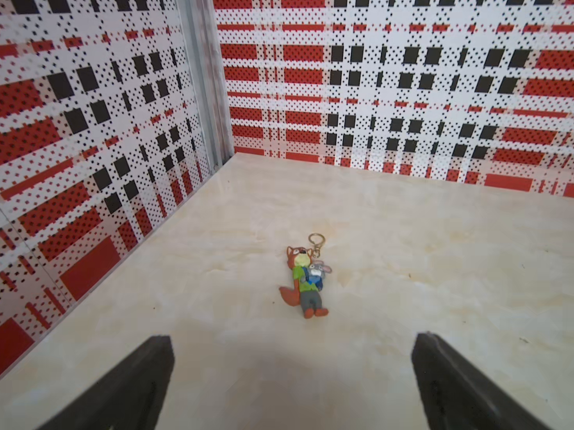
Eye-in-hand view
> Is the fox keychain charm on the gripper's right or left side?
right
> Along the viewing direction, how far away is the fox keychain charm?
26.9 centimeters
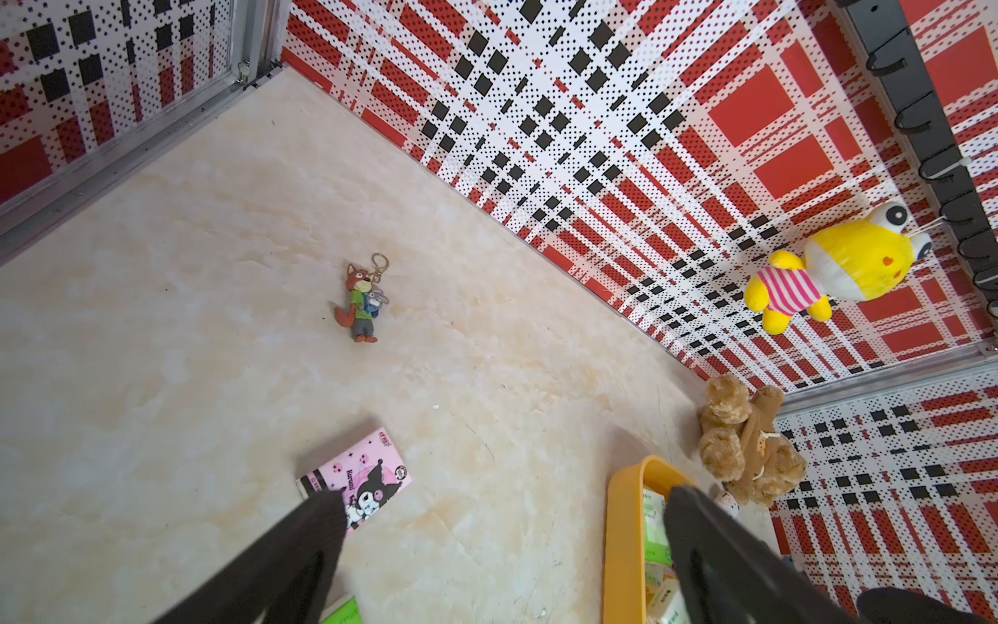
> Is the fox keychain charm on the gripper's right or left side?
left
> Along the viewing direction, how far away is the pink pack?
28.8 centimeters
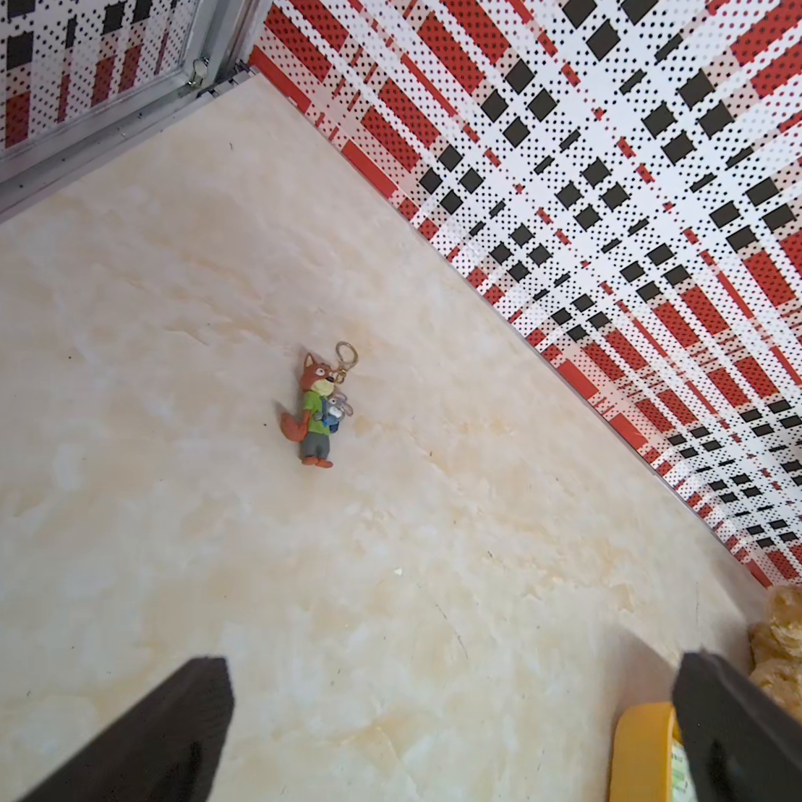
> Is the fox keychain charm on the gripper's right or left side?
left
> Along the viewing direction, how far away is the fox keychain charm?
36.0 centimeters
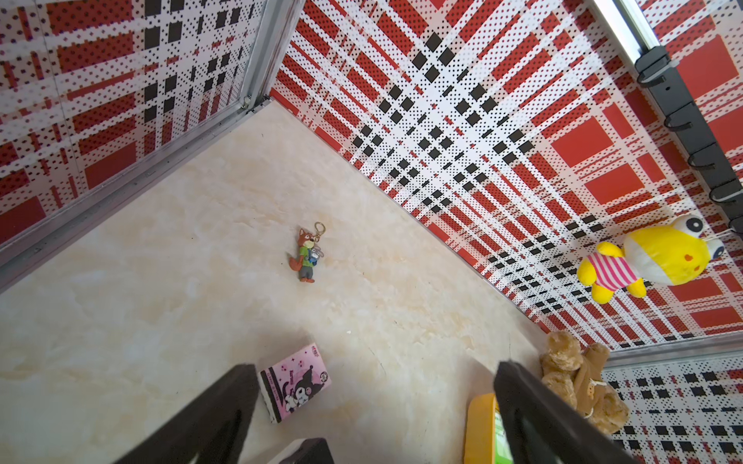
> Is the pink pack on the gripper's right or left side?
left
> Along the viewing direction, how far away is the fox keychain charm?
39.3 centimeters
